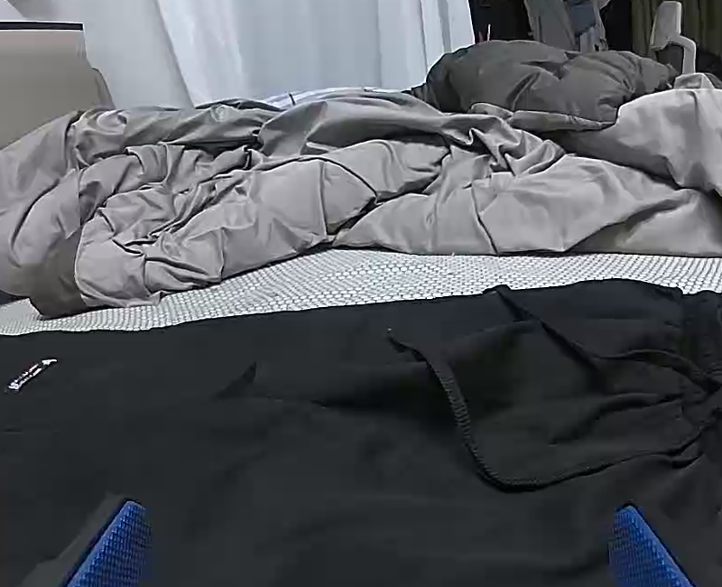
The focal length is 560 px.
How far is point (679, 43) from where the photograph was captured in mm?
2246

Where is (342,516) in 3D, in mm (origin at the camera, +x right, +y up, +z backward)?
(-9, -103, -244)

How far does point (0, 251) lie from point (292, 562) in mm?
838

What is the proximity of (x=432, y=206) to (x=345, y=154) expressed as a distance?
0.557ft

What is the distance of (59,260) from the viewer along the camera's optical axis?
2.528 ft

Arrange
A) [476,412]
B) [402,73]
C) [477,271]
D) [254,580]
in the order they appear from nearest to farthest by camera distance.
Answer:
[254,580], [476,412], [477,271], [402,73]

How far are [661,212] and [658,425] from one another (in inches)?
16.57

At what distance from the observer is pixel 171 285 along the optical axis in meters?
0.73

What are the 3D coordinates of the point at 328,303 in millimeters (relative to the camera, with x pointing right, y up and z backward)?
(-35, -11, -588)

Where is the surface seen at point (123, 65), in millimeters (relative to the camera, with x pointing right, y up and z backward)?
(-915, 898, -1893)

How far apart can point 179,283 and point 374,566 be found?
58.9 centimetres

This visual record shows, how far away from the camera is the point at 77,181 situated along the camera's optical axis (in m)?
0.86

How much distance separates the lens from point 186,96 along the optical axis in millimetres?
1897

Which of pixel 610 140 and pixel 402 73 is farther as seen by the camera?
pixel 402 73

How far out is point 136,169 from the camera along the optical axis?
904mm

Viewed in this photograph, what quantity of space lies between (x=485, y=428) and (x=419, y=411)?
0.04 m

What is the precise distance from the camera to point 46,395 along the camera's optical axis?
0.46 m

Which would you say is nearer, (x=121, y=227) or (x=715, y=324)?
(x=715, y=324)

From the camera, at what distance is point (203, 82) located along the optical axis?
1860mm

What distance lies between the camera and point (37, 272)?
78.3cm

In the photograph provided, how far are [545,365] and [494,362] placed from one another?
3.6 centimetres

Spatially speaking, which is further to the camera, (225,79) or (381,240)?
(225,79)

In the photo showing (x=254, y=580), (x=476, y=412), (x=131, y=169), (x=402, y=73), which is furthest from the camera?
(x=402, y=73)
